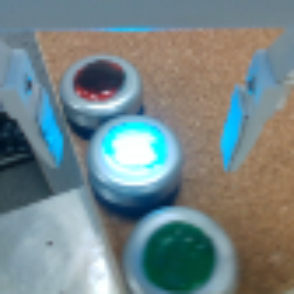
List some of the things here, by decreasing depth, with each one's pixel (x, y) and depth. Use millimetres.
1. black keyboard: [15, 148], 1738 mm
2. red push button: [99, 78], 294 mm
3. glowing blue push button: [134, 162], 246 mm
4. green push button: [176, 257], 213 mm

